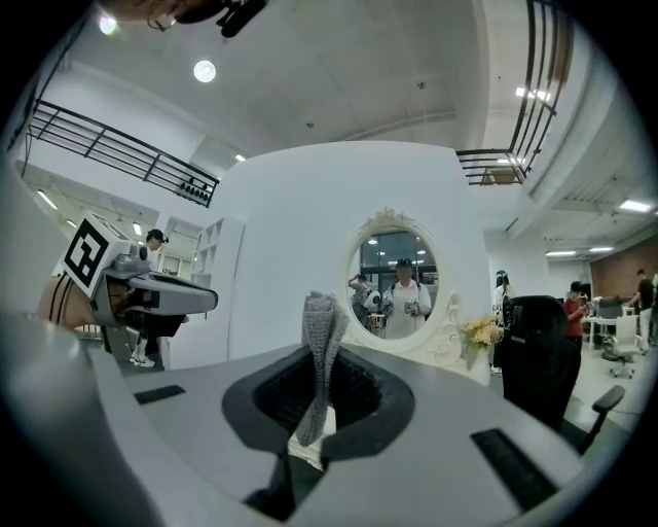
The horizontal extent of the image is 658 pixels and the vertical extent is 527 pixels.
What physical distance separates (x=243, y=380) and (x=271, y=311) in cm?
112.9

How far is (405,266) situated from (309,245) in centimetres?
60.4

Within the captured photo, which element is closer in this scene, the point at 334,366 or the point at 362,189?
the point at 334,366

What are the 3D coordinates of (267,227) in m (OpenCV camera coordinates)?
(-0.531, -0.341, 1.336)

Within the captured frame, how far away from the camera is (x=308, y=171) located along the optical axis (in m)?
1.244

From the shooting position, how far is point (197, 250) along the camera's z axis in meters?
1.741

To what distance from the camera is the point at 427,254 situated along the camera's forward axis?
0.660m

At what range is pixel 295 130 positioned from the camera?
12.667ft

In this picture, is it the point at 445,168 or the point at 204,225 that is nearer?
the point at 445,168

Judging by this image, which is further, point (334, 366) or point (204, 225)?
point (204, 225)

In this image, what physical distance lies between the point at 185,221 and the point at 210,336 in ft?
8.004

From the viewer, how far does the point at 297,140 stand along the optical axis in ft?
13.774

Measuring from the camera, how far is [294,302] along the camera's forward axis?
99.2cm

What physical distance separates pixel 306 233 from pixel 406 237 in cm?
64.6

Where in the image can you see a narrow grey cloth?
[322, 320]

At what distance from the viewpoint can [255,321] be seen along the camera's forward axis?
1166 mm

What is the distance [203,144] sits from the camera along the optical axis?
316.2cm

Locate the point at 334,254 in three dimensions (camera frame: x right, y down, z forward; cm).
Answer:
(4.8, -6.4, 90.8)
